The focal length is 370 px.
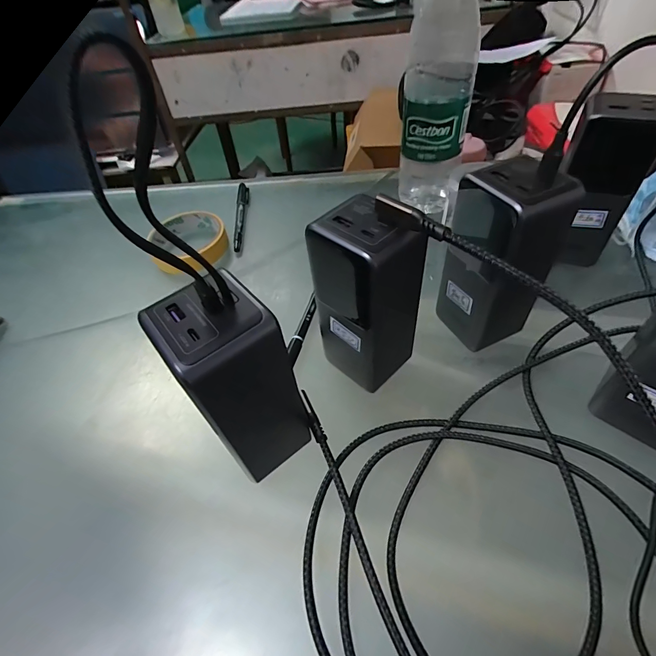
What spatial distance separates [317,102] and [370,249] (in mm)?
1036

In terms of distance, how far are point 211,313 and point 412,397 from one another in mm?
280

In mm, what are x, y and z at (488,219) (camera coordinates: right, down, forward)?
(109, -74, 252)

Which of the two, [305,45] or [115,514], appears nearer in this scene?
[115,514]

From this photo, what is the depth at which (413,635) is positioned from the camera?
0.601 ft

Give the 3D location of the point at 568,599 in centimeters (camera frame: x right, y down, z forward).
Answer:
(19.6, 22.0, 30.2)

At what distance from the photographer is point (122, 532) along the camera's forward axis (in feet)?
1.465

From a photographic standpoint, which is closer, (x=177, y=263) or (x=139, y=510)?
(x=177, y=263)

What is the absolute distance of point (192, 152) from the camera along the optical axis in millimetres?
1547

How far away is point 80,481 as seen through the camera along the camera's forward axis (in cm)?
39.7

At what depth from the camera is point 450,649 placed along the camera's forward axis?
0.290 m

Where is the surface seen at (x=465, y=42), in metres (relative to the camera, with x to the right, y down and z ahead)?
(0.119, -0.247, 0.322)

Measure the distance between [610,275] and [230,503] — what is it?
1.677 feet

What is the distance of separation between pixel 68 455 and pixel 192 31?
243.7 centimetres

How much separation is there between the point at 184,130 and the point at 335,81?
1.679ft

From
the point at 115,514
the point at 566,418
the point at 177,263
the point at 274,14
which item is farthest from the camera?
the point at 274,14

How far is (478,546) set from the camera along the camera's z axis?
337 millimetres

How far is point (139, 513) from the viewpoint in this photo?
44.8 cm

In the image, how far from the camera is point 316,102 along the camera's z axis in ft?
3.414

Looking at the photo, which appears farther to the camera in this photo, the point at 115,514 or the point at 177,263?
the point at 115,514

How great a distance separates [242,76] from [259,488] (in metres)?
1.043

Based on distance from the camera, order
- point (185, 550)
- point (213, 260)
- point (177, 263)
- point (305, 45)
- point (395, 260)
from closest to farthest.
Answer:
point (177, 263) → point (395, 260) → point (213, 260) → point (185, 550) → point (305, 45)

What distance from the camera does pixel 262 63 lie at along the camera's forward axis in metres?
0.983
